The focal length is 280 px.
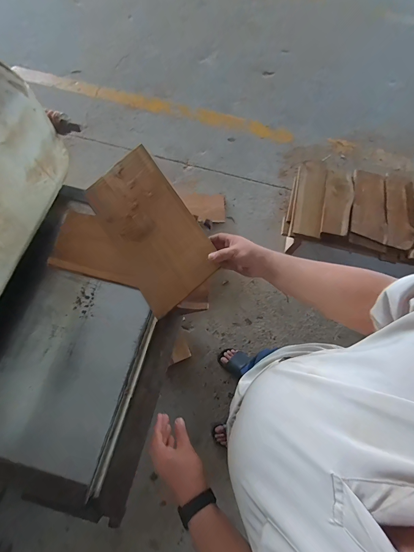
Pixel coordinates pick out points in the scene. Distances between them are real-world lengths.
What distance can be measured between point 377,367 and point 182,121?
80.13 inches

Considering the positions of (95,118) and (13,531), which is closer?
(13,531)

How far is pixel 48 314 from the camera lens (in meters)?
0.674

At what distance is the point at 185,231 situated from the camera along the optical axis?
65.4 centimetres

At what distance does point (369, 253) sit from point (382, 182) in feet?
1.279

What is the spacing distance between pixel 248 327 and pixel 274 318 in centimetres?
14.3

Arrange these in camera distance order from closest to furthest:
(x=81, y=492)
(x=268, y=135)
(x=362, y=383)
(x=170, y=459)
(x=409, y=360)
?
(x=409, y=360), (x=362, y=383), (x=170, y=459), (x=81, y=492), (x=268, y=135)

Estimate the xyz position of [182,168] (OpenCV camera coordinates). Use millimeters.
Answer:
(-153, -682, 1795)

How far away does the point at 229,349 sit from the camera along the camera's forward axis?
1429mm

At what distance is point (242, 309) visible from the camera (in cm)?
149.5

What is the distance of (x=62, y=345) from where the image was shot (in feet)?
2.170

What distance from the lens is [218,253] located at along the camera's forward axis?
0.606 meters

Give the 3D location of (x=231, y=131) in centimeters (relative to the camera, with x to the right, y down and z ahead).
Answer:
(16.1, -96.8, 189.3)

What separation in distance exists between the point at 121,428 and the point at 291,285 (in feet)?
1.565

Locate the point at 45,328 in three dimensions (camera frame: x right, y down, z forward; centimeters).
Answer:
(-37.9, 12.4, 66.4)

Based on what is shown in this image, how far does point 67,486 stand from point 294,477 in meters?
0.507

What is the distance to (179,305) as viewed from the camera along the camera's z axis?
67.0cm

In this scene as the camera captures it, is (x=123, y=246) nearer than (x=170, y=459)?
No

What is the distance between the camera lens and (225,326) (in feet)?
4.810

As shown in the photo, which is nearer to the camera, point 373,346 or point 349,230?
point 373,346

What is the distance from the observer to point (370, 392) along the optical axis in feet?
0.831

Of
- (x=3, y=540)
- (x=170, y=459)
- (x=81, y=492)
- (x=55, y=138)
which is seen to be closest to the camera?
(x=170, y=459)

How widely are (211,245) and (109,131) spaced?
72.02 inches
